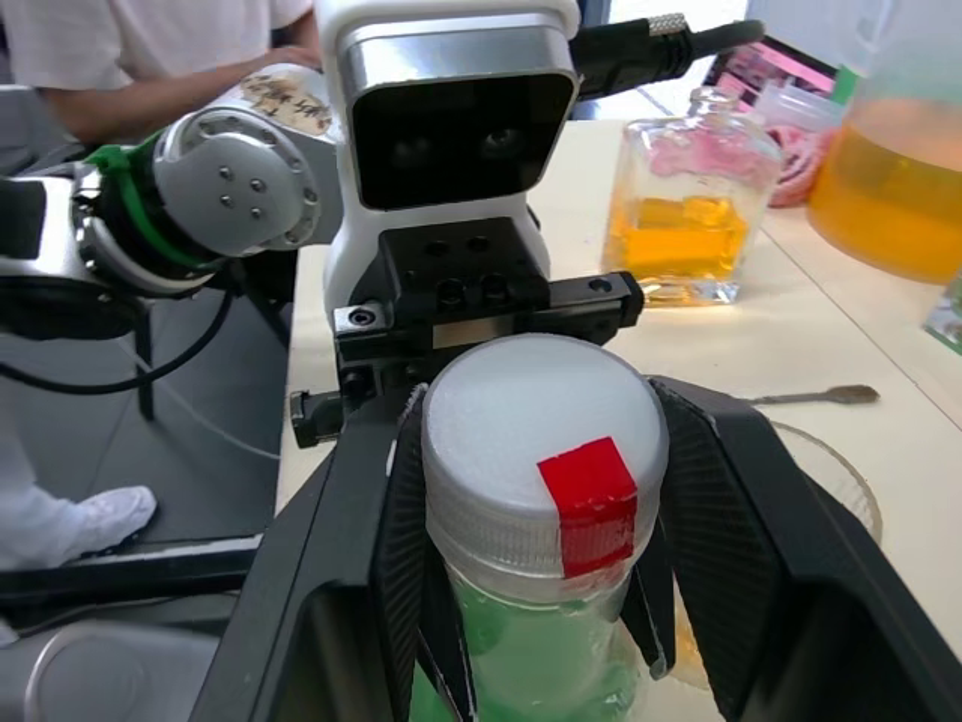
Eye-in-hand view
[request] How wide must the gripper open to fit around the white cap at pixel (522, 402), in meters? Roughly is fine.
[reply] 0.03 meters.
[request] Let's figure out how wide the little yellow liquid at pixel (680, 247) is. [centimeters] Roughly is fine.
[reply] 9 centimeters.
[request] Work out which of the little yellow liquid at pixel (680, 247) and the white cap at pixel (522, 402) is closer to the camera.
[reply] The white cap.
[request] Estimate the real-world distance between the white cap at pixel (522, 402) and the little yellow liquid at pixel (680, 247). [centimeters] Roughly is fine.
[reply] 34 centimeters.
